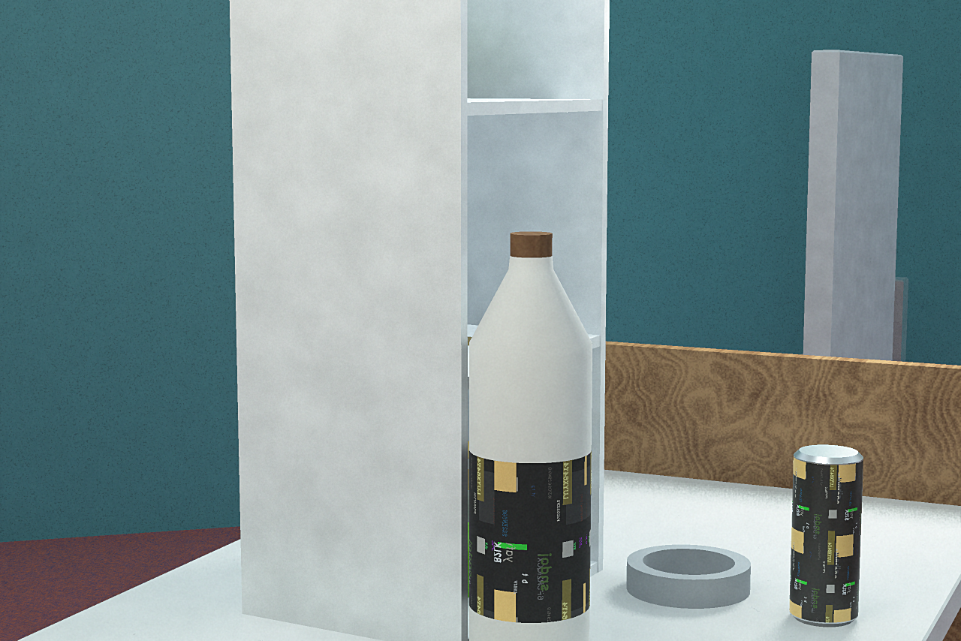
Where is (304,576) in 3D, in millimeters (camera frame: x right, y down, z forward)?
(-136, 197, 1284)

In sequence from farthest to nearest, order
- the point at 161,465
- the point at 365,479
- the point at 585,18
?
the point at 161,465, the point at 585,18, the point at 365,479

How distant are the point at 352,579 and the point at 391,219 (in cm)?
27.7

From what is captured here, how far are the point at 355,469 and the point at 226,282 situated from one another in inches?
111.83

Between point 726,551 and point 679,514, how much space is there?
21.3 cm

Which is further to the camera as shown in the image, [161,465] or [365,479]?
[161,465]

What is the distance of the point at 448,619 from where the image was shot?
122.4cm

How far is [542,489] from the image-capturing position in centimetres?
115.9

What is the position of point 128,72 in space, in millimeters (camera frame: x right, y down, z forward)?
(-827, -582, 3906)

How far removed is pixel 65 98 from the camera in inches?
152.71

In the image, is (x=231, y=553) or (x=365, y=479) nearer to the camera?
(x=365, y=479)

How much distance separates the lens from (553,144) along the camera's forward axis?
1399mm

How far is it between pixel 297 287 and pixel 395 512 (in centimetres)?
18.3

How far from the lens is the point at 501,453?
3.806 feet

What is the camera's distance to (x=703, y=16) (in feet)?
13.933

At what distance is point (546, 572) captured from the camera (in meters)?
1.168

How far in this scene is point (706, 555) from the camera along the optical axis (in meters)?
1.411

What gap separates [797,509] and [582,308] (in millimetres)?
253

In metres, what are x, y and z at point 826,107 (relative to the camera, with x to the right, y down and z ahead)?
(0.661, -0.406, 3.178)

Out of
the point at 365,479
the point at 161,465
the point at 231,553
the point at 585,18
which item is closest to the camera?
the point at 365,479

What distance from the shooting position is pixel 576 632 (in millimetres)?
1188

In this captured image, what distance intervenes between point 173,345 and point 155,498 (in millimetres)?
378
